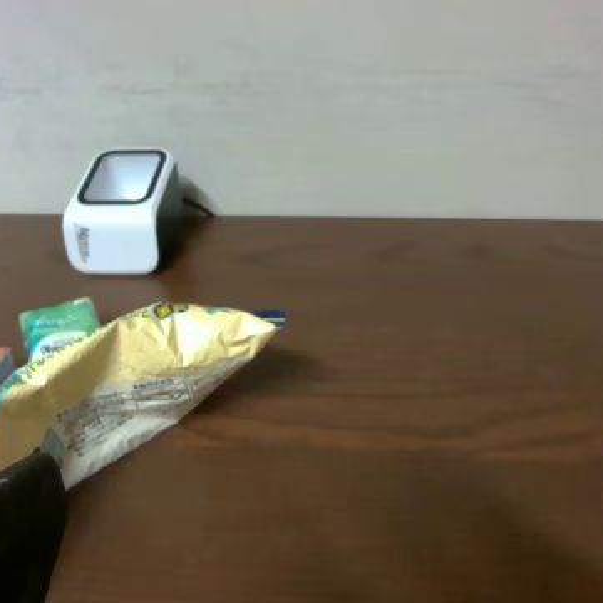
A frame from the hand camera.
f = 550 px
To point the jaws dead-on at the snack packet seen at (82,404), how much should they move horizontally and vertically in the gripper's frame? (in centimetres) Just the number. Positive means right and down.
-13, 9

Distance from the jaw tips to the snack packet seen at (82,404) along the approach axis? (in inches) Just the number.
6

